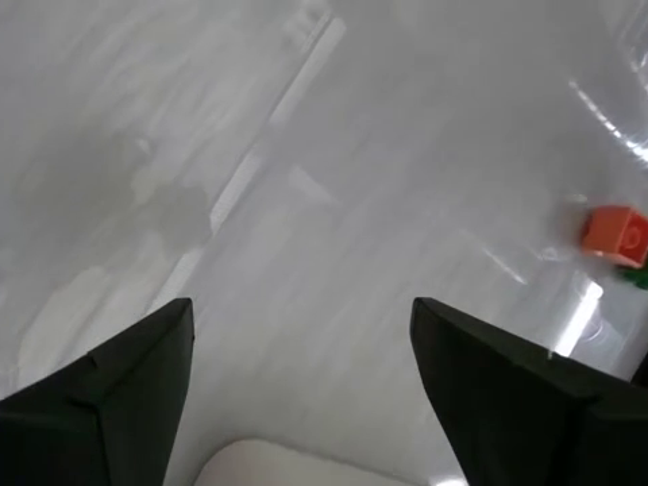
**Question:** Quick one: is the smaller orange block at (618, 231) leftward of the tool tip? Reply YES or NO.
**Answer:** NO

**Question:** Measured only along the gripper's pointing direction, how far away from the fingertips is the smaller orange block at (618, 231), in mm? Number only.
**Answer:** 168

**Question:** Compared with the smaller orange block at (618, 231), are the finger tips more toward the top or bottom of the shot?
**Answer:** bottom

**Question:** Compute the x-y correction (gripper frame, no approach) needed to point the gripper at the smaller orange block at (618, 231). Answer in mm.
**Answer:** right by 217, down by 34

